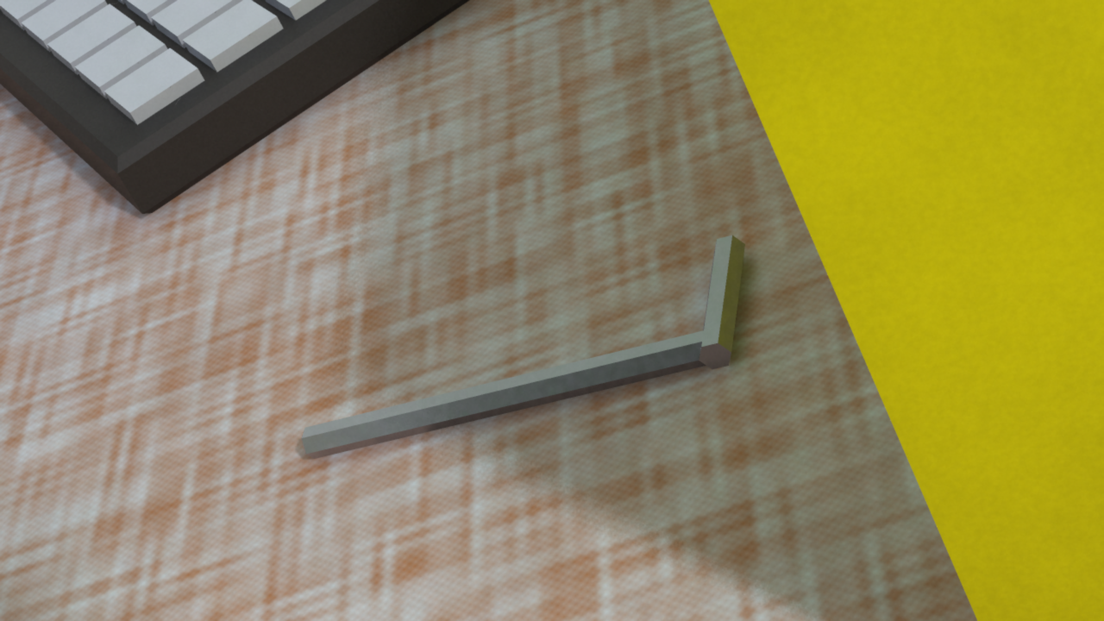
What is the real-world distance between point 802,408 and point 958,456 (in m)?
0.087

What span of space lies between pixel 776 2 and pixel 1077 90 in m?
0.032

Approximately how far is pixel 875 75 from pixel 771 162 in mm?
168

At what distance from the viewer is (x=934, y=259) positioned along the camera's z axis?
0.843 feet

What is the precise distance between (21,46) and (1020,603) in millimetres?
324

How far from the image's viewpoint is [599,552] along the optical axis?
0.351m

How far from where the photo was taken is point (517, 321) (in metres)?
0.406

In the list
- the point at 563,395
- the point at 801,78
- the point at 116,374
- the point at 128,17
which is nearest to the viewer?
the point at 801,78

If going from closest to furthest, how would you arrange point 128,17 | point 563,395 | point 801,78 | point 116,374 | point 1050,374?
point 801,78 < point 1050,374 < point 563,395 < point 116,374 < point 128,17

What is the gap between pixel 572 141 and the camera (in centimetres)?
44.5

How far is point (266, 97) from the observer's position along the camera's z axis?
1.608 feet

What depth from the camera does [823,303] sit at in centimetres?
37.6

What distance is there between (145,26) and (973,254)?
30.4 centimetres

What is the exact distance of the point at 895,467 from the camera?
34.0cm

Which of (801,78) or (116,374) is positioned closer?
(801,78)

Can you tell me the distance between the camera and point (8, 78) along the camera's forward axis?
544mm

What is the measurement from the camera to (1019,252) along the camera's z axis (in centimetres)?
25.7

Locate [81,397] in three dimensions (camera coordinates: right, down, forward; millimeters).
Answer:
(-84, 15, 444)

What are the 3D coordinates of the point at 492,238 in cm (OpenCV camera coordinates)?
(-1.0, -1.2, 43.0)

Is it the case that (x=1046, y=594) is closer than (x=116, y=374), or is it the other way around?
(x=1046, y=594)

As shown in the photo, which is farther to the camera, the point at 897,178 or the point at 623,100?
the point at 623,100

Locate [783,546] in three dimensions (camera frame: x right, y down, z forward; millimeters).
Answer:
(31, 32, 336)

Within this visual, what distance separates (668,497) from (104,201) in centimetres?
18.8
